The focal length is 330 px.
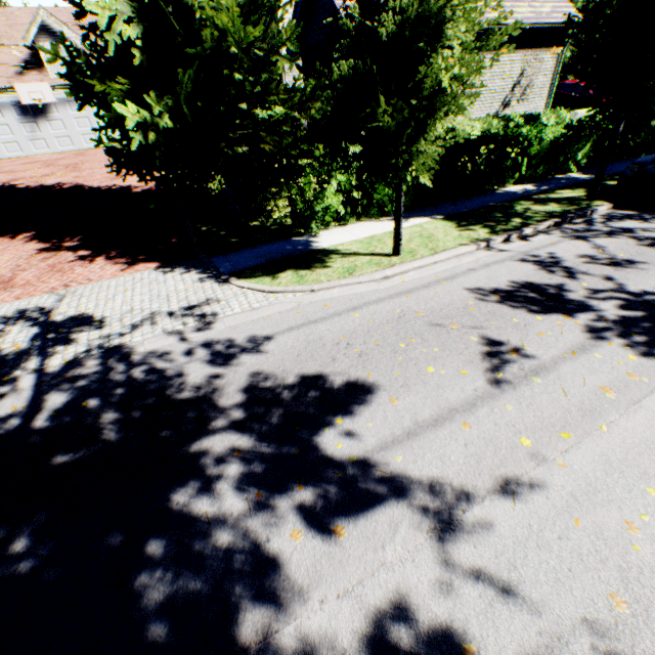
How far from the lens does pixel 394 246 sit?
7461 mm

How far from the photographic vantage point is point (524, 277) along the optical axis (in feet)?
21.5

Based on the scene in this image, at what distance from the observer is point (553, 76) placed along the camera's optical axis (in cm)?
1477

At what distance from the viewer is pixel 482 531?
290 centimetres

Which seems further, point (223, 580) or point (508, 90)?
point (508, 90)

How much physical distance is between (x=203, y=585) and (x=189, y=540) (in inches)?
16.3

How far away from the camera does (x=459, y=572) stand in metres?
2.67

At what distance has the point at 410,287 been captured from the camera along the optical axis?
661 centimetres

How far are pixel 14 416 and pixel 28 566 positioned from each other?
7.77 feet

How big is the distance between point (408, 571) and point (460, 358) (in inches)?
113

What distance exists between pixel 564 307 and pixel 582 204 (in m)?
6.23

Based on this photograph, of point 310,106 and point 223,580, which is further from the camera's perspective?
point 310,106

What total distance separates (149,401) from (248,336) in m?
1.77

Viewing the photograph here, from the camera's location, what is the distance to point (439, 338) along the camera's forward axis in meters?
5.18

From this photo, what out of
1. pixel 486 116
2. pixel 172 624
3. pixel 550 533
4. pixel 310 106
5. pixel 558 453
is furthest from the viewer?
pixel 486 116

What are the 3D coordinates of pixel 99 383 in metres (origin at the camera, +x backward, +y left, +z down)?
(-4.86, 3.38, 0.83)

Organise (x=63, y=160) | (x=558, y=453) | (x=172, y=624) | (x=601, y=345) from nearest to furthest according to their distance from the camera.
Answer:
(x=172, y=624) < (x=558, y=453) < (x=601, y=345) < (x=63, y=160)

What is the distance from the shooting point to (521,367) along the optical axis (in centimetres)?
452

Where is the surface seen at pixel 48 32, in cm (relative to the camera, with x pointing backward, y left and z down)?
(-1912, 1629, -1724)

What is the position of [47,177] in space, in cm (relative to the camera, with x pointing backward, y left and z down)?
(-1488, 1272, -681)

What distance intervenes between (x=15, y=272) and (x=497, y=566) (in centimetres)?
1141

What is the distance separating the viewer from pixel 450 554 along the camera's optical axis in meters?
2.78
